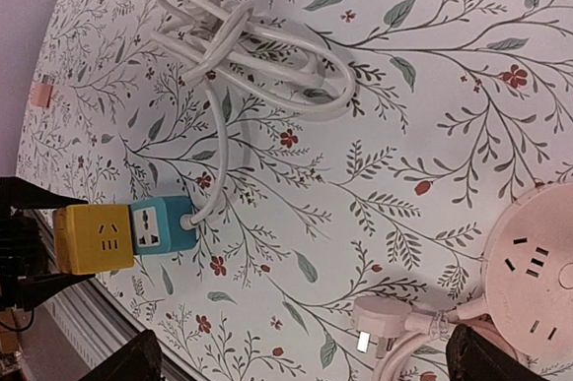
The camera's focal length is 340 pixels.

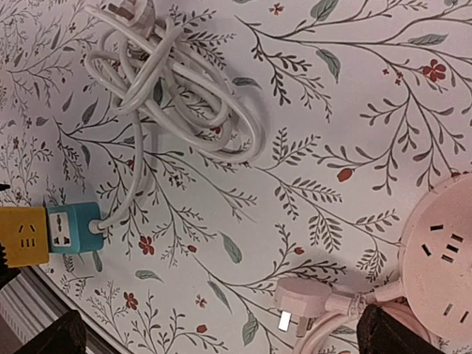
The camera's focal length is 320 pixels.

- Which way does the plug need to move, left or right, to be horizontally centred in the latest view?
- Right
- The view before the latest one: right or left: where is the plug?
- Right
